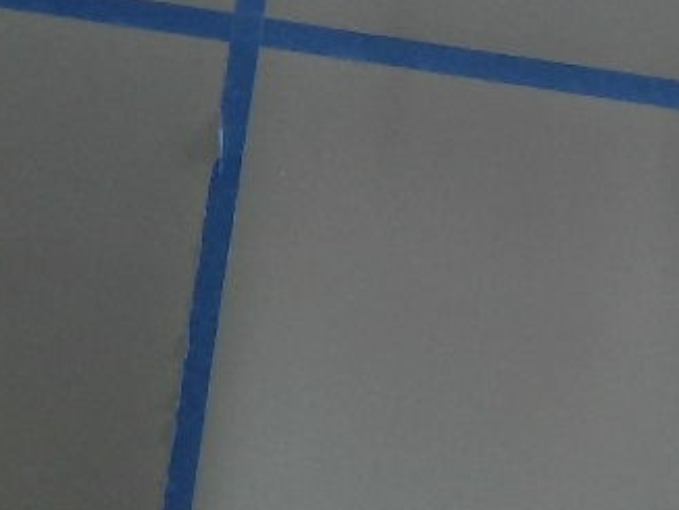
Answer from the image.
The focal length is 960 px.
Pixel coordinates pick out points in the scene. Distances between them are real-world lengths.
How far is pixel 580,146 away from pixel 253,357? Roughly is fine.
I get 13 centimeters.
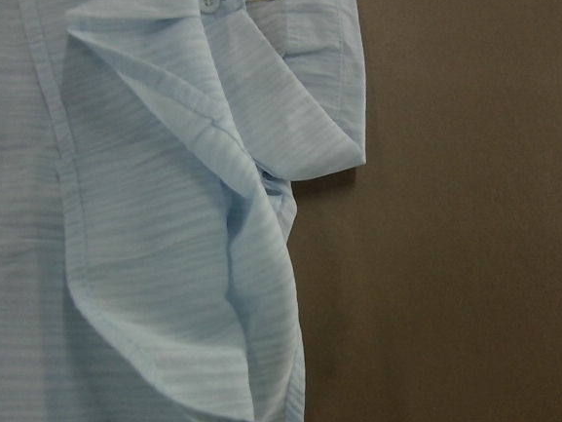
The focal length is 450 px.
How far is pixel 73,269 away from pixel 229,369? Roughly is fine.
I get 8 centimeters.
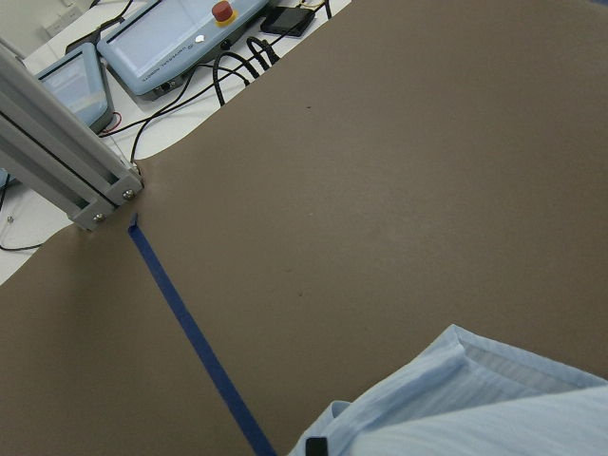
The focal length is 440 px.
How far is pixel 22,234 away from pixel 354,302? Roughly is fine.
I get 54 centimeters.
